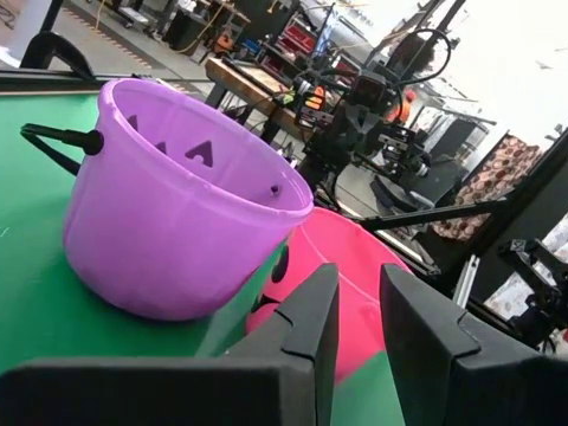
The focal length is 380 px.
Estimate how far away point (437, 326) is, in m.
0.069
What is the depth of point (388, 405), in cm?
39.7
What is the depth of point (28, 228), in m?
0.301
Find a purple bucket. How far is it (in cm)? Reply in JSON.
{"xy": [191, 200], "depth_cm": 23.2}
